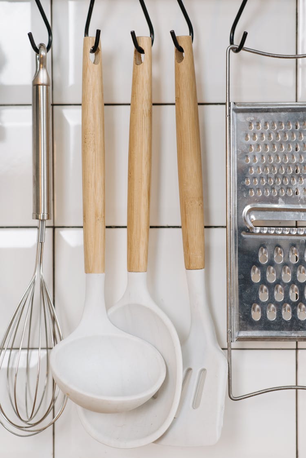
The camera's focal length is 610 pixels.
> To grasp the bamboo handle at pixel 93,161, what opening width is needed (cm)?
1.8 cm
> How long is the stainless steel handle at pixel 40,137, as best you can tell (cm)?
13.8 cm
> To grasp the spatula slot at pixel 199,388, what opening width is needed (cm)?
0.6 cm
